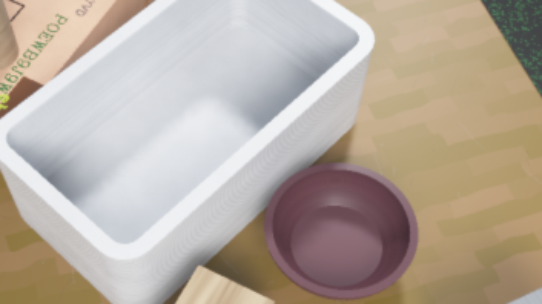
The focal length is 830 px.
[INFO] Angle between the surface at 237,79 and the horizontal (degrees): 0
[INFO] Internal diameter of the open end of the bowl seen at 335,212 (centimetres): 7
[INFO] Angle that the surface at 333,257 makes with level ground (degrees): 0
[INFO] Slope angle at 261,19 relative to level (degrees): 90
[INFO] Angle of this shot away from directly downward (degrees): 34
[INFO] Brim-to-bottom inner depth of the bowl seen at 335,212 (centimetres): 2
